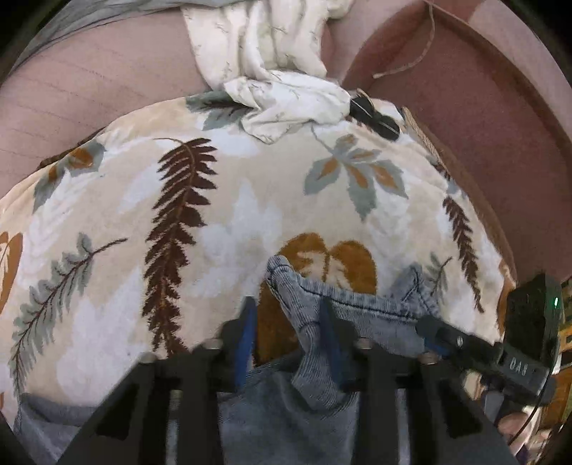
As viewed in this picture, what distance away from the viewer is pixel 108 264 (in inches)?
5.46

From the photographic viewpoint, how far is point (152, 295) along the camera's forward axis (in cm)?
14.2

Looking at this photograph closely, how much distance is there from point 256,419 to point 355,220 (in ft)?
0.665

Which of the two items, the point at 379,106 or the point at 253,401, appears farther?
the point at 379,106

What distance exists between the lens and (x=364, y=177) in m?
0.255

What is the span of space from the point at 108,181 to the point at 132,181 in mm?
33

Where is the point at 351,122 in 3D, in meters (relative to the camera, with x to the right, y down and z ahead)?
(0.107, -0.199, 0.300)

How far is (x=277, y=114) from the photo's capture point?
0.755 ft

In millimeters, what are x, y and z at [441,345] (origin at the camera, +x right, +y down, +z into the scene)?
(121, 77, 124)

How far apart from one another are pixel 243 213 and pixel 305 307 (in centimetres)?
10.1

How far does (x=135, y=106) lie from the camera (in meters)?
0.194

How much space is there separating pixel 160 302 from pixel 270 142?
0.207 m

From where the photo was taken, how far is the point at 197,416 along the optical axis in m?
0.044

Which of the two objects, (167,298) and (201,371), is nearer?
(201,371)

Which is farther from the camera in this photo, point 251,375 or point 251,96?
point 251,96

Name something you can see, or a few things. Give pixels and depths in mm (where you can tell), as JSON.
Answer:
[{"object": "crumpled white cloth", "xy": [268, 54]}, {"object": "leaf-print blanket", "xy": [250, 215], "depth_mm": 193}]

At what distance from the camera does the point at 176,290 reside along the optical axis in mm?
150

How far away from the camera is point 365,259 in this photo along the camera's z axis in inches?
8.10
